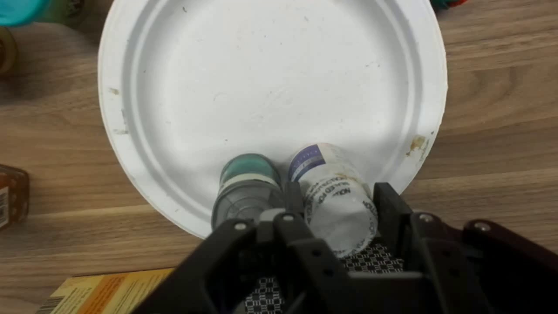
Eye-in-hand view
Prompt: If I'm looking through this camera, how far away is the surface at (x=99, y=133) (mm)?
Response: Maybe 235 millimeters.

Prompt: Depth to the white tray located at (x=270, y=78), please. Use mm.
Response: That's 221 millimeters.

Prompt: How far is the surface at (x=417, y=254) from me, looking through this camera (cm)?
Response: Maybe 10.6 centimeters.

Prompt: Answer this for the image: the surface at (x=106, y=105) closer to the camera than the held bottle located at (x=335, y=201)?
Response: No.

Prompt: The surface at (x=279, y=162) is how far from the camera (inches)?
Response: About 9.4 inches.

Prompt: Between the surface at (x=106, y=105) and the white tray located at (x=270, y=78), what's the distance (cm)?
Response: It comes to 11.0 centimeters.

